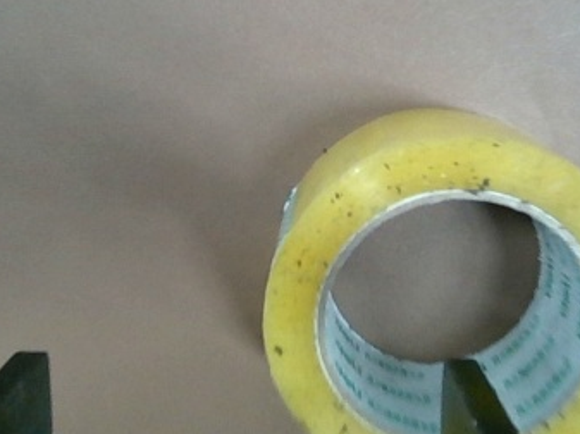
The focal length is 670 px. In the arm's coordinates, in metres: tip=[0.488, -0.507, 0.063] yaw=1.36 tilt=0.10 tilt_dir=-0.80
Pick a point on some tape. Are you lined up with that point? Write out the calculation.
Tape: at (568, 371)
Spot straight below the gripper: (256, 355)
Gap right in the image ≈ 0.087 m
Gap up in the image ≈ -0.008 m
Image right, in the arm's axes = (cos(yaw), sin(yaw)) = (cos(1.36), sin(1.36)) = (0.209, 0.978)
Image up, in the arm's axes = (-sin(yaw), cos(yaw)) = (-0.978, 0.209)
Move = gap right × image right + gap up × image up = 0.087 × (0.209, 0.978) + (-0.008) × (-0.978, 0.209) = (0.026, 0.083) m
New position = tip + move = (0.488, -0.507) + (0.026, 0.083) = (0.514, -0.424) m
Distance to move = √(0.026² + 0.083²) = 0.087 m
Lined up (within 0.02 m)? 0.087 ≥ 0.02, so no
